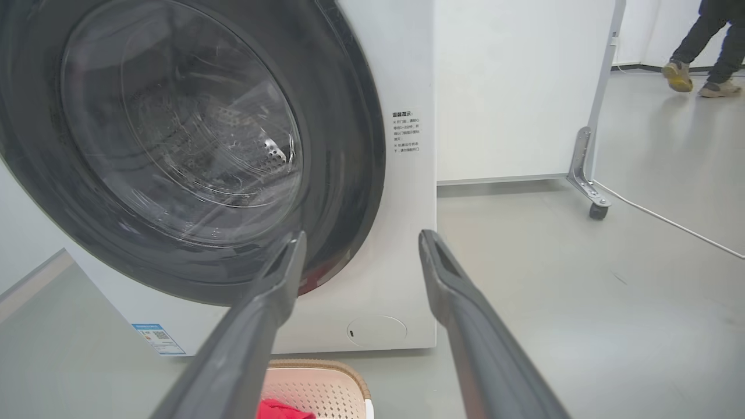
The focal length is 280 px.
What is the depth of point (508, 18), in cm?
74.5
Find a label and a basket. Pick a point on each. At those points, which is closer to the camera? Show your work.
Label: at (407, 123), depth ≈ 33.3 cm
Basket: at (316, 386), depth ≈ 46.7 cm
Comparison: 33.3 < 46.7
Answer: label
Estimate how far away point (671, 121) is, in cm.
142.4
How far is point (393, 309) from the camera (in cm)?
51.4
